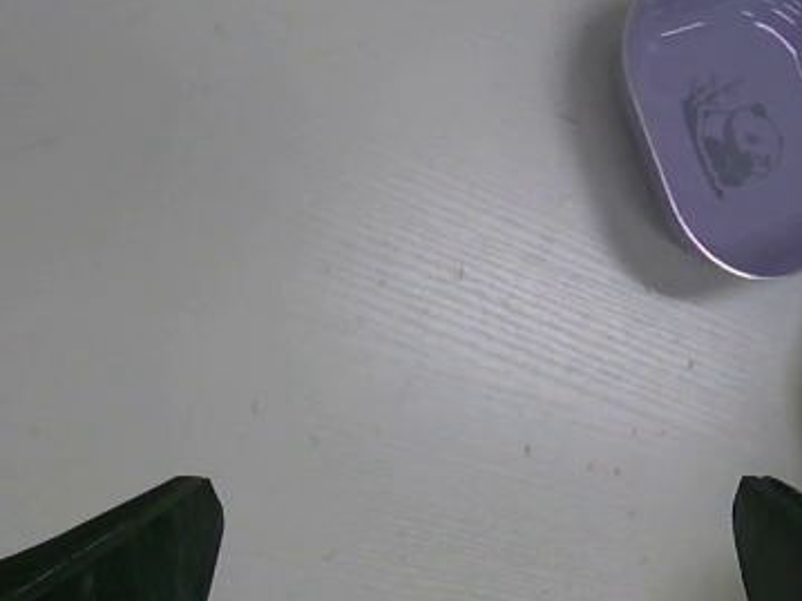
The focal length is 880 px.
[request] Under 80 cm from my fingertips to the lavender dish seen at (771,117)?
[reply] Yep.
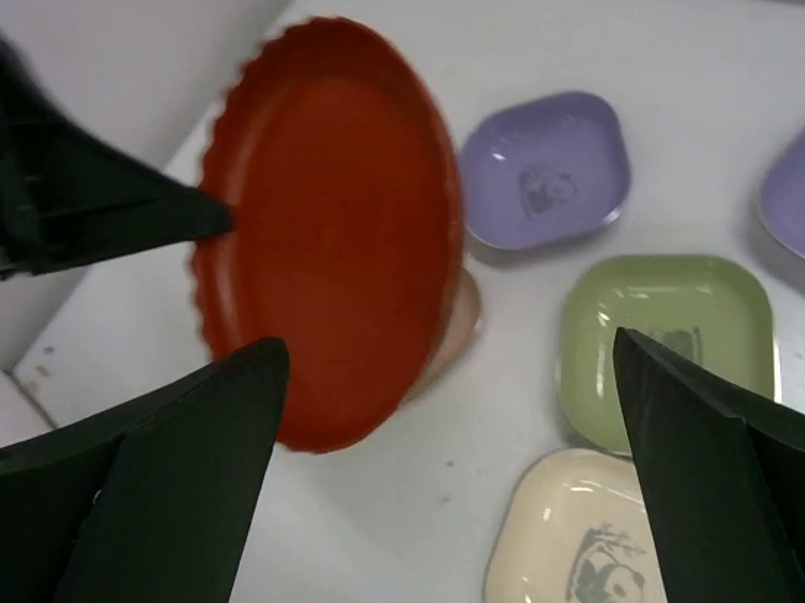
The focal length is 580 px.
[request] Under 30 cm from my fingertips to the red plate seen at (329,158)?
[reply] Yep.
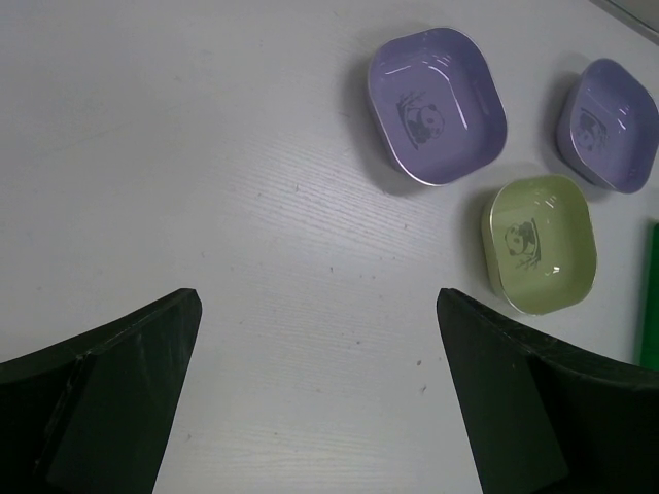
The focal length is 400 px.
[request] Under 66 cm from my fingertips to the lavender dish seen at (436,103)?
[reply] Yep.
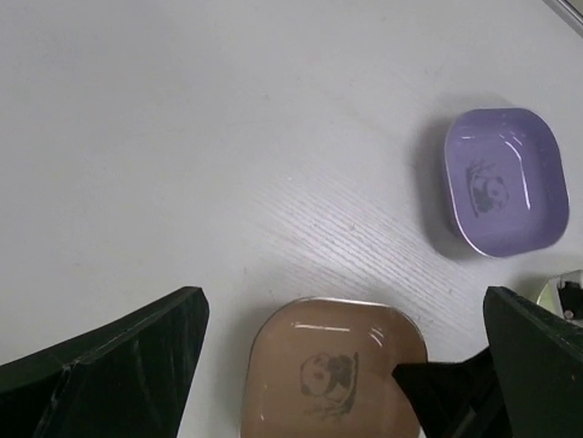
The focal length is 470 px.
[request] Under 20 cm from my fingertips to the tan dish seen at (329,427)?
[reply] Nope.
